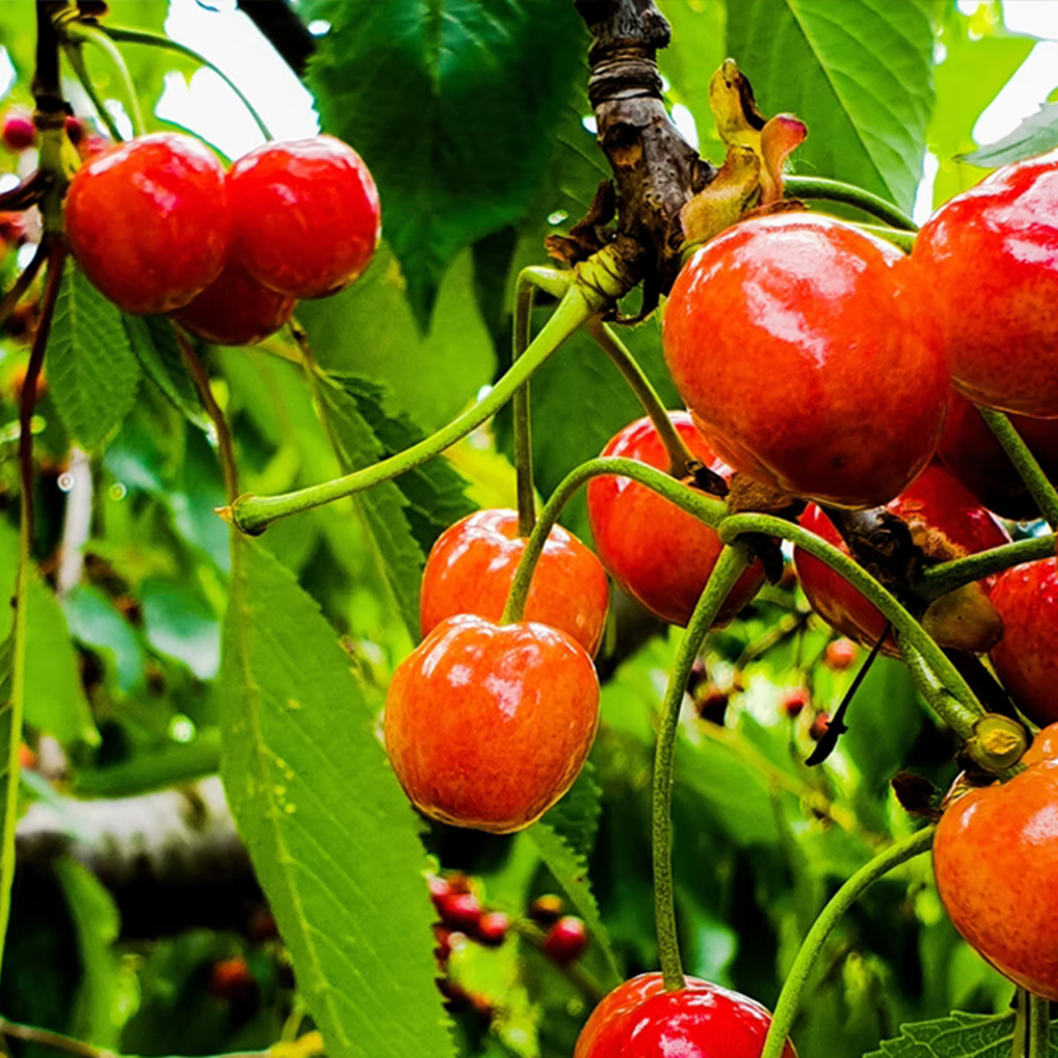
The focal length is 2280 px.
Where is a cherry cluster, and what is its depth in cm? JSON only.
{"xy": [221, 230], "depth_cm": 27.3}
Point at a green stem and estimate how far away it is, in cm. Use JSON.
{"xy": [667, 759], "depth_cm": 21.5}
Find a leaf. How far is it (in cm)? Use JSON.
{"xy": [89, 361], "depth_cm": 32.6}
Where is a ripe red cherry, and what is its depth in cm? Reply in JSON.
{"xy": [810, 357], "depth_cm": 17.5}
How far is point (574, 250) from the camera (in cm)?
21.2
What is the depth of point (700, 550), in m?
0.227
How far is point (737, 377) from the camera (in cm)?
17.6
